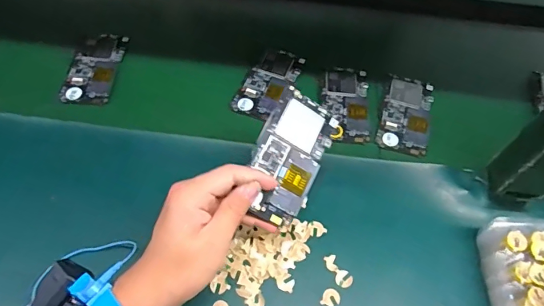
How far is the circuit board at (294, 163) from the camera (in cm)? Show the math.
Endpoints: (312, 100), (261, 219)
Real span ≈ 12.5 cm
Apparent span = √((312 - 261)² + (219 - 100)²) = 129 px
Focal length ≈ 430 px
Distance = focal length · real span / apparent span = 430 · 12.5 / 129 = 41.7 cm
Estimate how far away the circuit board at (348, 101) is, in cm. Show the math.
Endpoints: (344, 68), (347, 143)
Real span ≈ 9.9 cm
Apparent span = √((347 - 344)² + (143 - 68)²) = 75 px
Distance = focal length · real span / apparent span = 430 · 9.9 / 75 = 56.8 cm
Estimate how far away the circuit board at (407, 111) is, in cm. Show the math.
Endpoints: (414, 79), (399, 152)
Real span ≈ 9.8 cm
Apparent span = √((414 - 399)² + (152 - 79)²) = 75 px
Distance = focal length · real span / apparent span = 430 · 9.8 / 75 = 56.2 cm
